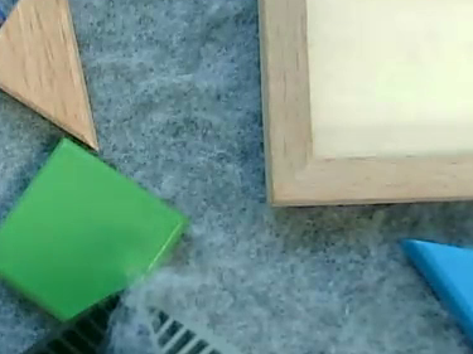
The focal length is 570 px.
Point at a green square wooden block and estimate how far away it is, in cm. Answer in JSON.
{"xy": [81, 227], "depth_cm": 12.9}
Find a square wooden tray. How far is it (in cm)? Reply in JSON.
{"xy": [286, 72], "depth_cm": 13.0}
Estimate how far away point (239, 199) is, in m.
0.137
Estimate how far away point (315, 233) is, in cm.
13.6
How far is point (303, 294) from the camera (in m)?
0.134
